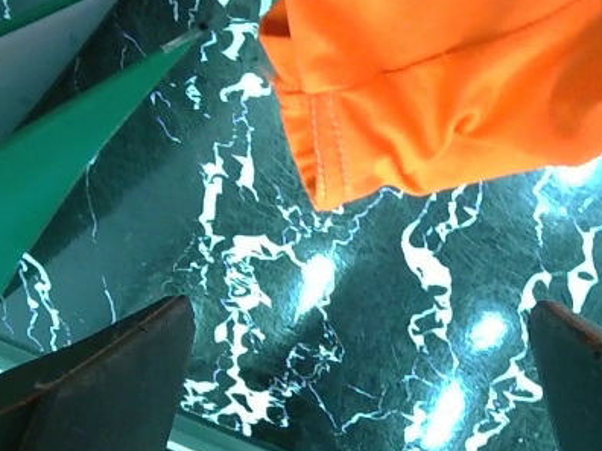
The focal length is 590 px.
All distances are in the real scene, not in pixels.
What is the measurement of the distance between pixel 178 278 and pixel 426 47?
181mm

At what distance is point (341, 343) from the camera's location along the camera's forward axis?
29.5 cm

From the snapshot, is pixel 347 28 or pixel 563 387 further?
pixel 347 28

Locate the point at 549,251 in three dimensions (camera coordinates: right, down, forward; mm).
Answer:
(97, 10, 223)

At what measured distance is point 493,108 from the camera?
0.184 metres

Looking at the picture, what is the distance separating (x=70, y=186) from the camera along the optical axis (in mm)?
282

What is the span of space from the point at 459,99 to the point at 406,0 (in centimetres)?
3.5

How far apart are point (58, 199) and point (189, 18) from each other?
0.111m

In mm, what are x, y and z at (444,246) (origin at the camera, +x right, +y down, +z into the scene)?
(60, 9, 240)

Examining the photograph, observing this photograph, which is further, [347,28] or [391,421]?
[391,421]

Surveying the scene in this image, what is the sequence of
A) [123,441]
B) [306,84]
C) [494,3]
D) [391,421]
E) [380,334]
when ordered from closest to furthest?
[123,441], [494,3], [306,84], [380,334], [391,421]

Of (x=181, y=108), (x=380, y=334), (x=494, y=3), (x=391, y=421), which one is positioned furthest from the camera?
(x=391, y=421)

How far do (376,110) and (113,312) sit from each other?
0.217m

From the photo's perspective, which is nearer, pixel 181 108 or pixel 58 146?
pixel 58 146

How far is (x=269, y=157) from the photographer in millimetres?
248

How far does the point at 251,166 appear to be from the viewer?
254mm

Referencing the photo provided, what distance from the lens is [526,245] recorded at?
22.5 cm

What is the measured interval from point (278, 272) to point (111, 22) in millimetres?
126

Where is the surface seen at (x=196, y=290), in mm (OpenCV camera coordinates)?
(-53, 34, 311)

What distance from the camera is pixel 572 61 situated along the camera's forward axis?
0.170 metres

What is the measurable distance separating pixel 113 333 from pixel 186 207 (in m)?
0.163

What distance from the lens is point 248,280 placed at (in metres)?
0.293

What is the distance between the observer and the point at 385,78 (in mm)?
194
